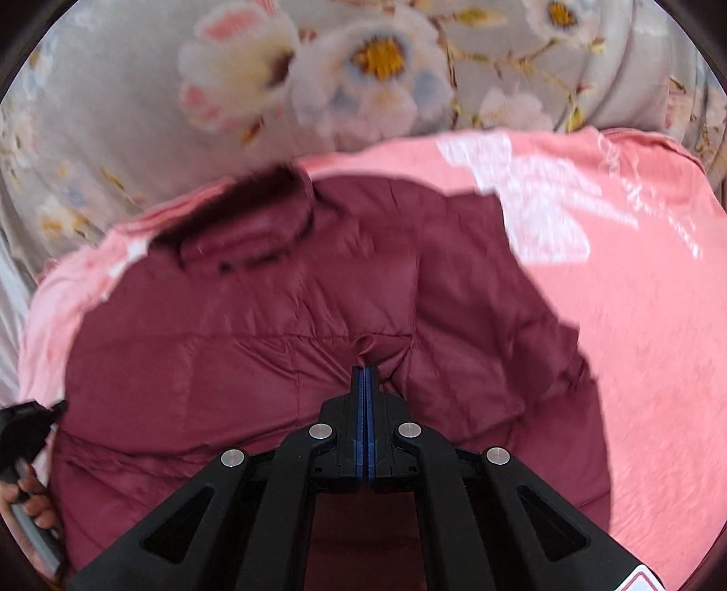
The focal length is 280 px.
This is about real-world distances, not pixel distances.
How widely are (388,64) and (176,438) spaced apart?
1.362 feet

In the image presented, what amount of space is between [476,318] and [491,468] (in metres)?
0.076

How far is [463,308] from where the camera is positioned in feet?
0.414

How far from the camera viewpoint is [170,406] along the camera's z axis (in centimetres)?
12.2

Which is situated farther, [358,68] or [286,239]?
[358,68]

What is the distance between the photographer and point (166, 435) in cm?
11.1

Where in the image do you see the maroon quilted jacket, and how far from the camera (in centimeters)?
[282,328], 14.1 centimeters

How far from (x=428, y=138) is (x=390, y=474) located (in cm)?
41.0

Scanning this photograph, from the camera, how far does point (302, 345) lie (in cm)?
13.4

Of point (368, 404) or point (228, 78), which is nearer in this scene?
point (368, 404)

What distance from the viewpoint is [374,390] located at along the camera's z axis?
0.326 ft

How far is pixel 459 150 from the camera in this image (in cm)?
31.3

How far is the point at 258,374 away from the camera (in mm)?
130

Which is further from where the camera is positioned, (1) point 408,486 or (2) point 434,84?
(2) point 434,84

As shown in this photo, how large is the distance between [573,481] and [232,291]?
0.678ft

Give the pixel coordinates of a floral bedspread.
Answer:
(113,136)

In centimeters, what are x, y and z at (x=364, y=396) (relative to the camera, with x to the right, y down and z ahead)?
(0.0, 3.4, 9.9)

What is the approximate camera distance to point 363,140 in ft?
1.171

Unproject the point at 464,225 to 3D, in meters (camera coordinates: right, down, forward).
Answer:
(0.062, -0.048, 0.163)
